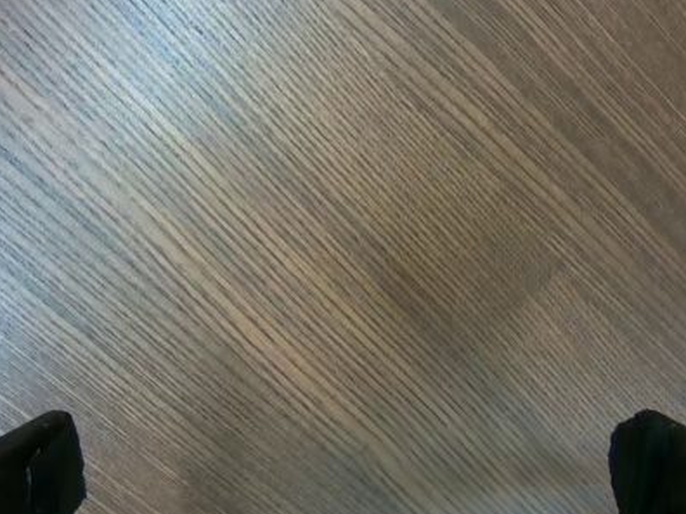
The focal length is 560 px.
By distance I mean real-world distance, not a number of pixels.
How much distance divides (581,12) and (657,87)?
3.8 cm

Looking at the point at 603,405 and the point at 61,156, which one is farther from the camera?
the point at 603,405

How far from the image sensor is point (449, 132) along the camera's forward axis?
0.187 metres

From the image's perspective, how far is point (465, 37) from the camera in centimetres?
18.3

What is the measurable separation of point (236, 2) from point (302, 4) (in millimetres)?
21

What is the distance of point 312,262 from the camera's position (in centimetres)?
18.9

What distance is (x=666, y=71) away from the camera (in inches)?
7.49

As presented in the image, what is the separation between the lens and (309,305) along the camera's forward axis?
0.625 feet

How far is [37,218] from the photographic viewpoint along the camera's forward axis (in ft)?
0.588

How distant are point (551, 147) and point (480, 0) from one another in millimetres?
55

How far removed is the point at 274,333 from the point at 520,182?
9.8cm

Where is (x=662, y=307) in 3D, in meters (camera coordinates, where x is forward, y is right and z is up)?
(0.201, 0.117, -0.018)

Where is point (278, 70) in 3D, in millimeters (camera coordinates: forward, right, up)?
(180, -21, 60)

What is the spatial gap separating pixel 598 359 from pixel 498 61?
4.40 inches

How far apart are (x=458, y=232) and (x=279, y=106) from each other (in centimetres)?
7.3

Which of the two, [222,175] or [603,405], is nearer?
[222,175]

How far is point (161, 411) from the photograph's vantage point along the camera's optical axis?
191mm

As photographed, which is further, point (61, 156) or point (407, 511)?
point (407, 511)

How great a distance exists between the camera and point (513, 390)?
20.1cm

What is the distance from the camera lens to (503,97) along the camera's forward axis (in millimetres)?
187

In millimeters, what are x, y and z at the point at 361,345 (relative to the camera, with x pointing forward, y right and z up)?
(194, 6, -30)
